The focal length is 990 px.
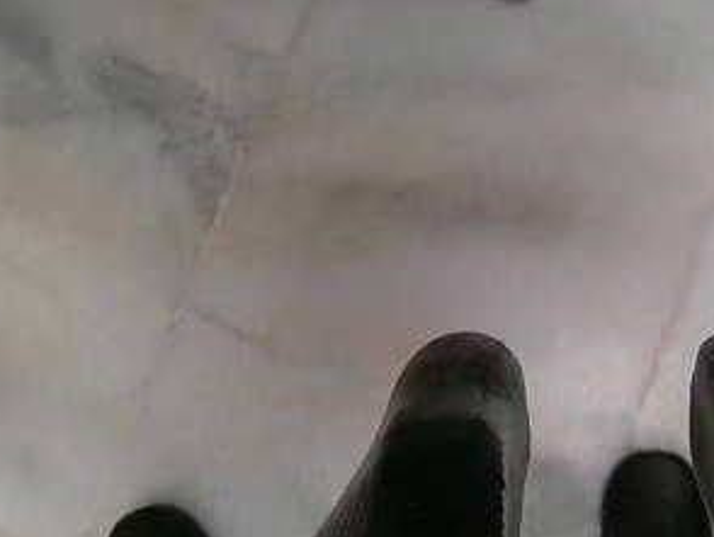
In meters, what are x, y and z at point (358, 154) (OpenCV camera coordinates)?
(0.003, -0.078, 0.690)

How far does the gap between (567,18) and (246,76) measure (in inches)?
9.00

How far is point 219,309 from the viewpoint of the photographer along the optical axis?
0.691 meters

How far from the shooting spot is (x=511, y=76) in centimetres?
67.8

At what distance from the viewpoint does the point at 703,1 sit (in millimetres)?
662

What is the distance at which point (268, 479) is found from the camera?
666mm

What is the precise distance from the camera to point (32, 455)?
0.700 metres

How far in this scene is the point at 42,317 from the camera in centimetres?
71.6

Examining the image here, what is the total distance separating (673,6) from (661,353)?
24.3cm

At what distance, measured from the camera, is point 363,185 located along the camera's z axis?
2.249 ft

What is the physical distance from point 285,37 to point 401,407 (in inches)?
25.98

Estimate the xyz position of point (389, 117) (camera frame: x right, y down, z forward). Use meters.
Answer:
(0.024, -0.104, 0.690)

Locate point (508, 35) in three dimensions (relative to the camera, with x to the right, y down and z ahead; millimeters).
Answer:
(107, -162, 683)

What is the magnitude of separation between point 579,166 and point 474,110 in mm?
82

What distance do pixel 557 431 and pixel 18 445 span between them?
1.197 feet

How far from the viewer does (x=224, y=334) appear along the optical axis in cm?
68.8

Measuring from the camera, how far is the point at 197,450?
2.226 ft

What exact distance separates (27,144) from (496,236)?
1.114 feet
